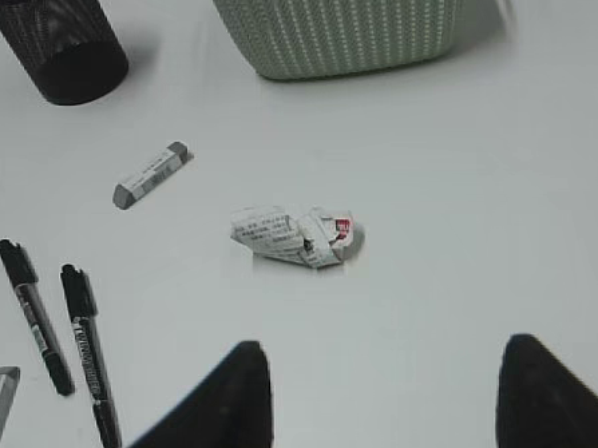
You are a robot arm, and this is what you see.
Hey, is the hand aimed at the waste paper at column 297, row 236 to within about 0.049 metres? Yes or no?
No
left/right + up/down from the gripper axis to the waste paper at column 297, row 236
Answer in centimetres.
5.0 centimetres left, then 8.3 centimetres down
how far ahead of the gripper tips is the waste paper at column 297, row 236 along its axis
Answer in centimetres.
Approx. 27.1 centimetres
